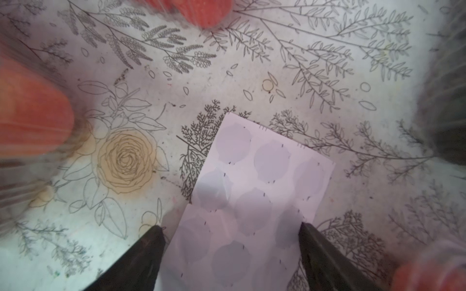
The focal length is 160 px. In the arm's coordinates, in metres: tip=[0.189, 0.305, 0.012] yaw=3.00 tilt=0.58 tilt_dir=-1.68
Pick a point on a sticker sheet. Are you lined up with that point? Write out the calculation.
Sticker sheet: pixel (251, 188)
Going straight down, the gripper lands at: (231, 232)
Error right in the picture ≈ 0.013 m
Error up in the picture ≈ 0.025 m
Picture right, in the arm's axes = (cos(yaw), sin(yaw)) = (cos(3.00), sin(3.00)) = (-0.990, 0.141)
Picture up, in the arm's axes = (-sin(yaw), cos(yaw)) = (-0.141, -0.990)
Move = error right · picture right + error up · picture up = 0.013 · (-0.990, 0.141) + 0.025 · (-0.141, -0.990) = (-0.016, -0.023) m
Goal = tip + move = (0.189, 0.305) + (-0.016, -0.023) = (0.173, 0.282) m
Length of the move = √((-0.016)² + (-0.023)²) = 0.028 m
Lined up (within 0.02 m)? 0.028 ≥ 0.02, so no
